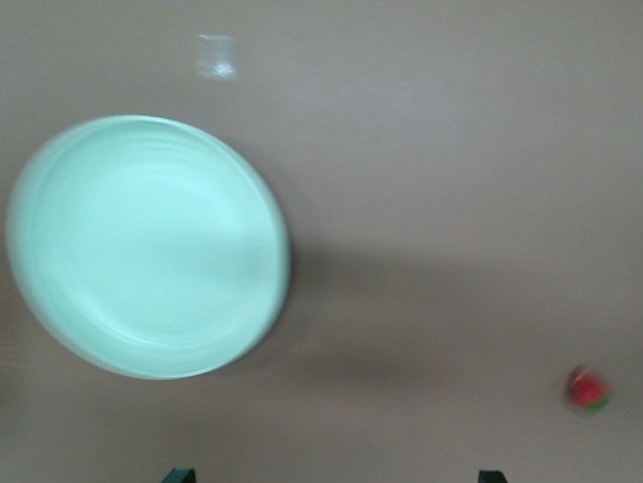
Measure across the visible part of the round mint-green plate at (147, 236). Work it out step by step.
True size ≈ 19.7 cm
Edges: (148, 117), (148, 377)
Apparent size = 377 − 117 = 260 px
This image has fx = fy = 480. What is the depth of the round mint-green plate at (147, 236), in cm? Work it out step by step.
Depth = focal length × true size ÷ apparent size = 480 × 19.7 ÷ 260 = 36.4 cm
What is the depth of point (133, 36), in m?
0.338
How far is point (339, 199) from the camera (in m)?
0.371
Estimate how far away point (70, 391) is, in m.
0.404
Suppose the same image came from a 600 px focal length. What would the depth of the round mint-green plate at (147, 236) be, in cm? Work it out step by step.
Depth = focal length × true size ÷ apparent size = 600 × 19.7 ÷ 260 = 45.5 cm
